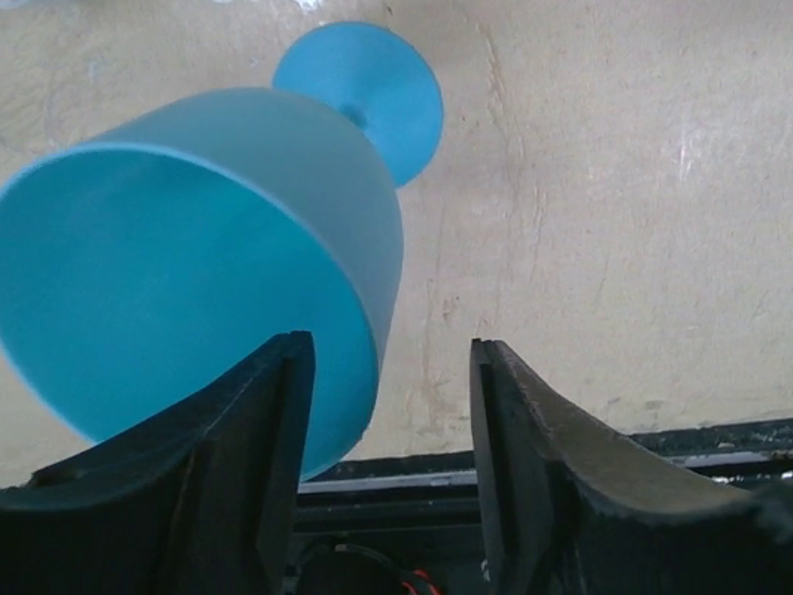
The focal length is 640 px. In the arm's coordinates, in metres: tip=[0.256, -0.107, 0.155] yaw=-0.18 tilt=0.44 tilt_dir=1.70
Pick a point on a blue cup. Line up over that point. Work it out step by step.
Blue cup: at (185, 267)
Going straight down, the gripper lands at: (450, 161)
Gap right in the image ≈ -0.060 m
Gap up in the image ≈ 0.005 m (measured in the arm's xy plane; from this camera angle, the point appears below the landing spot)
Image right, in the arm's axes = (cos(yaw), sin(yaw)) = (cos(-0.18), sin(-0.18)) = (0.984, -0.179)
Image up, in the arm's axes = (-sin(yaw), cos(yaw)) = (0.179, 0.984)
Move = gap right * image right + gap up * image up = -0.060 * (0.984, -0.179) + 0.005 * (0.179, 0.984) = (-0.058, 0.016) m
Goal = tip + move = (0.256, -0.107) + (-0.058, 0.016) = (0.198, -0.091) m
Distance to move = sqrt((-0.058)^2 + 0.016^2) = 0.060 m
Lined up before moving (within 0.02 m)? 0.060 >= 0.02, so no
